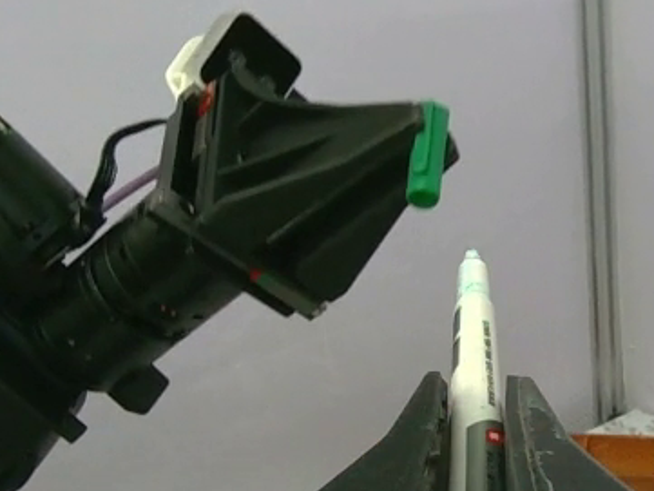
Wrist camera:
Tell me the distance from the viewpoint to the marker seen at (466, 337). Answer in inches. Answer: 6.4
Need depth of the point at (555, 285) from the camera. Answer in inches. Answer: 38.5
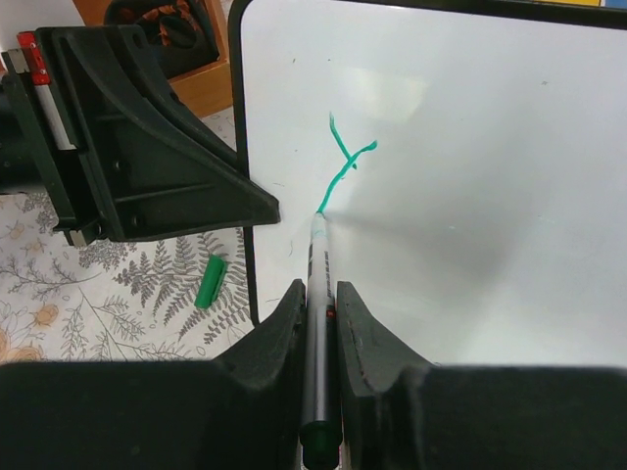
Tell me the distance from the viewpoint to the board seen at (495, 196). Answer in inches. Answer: 7.0
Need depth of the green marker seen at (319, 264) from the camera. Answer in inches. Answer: 6.4
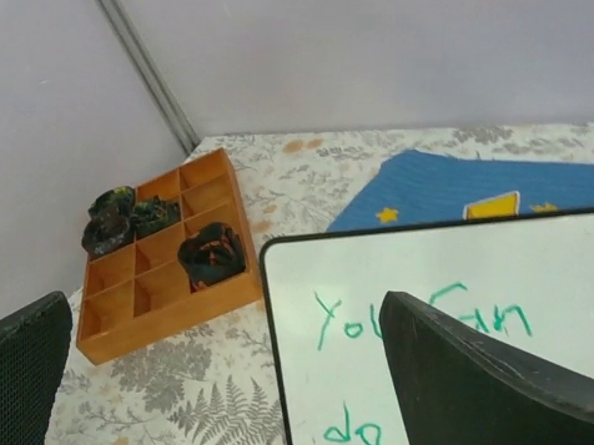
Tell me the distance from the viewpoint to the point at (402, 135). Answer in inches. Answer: 34.0
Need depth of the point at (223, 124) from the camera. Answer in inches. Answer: 41.6
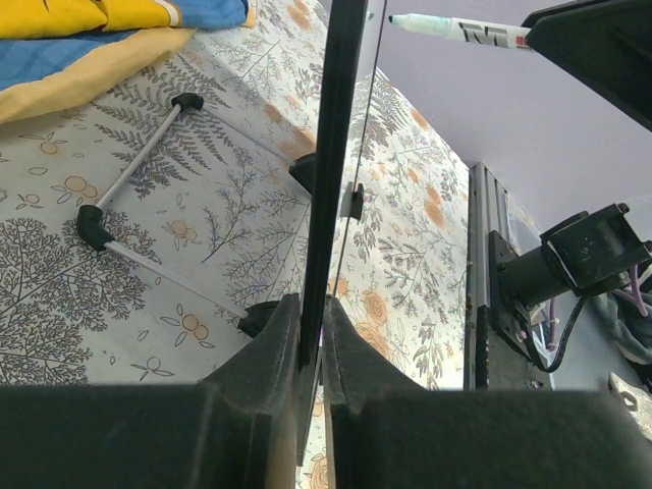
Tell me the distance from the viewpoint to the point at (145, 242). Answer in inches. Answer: 9.6
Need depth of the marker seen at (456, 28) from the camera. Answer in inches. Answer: 8.6
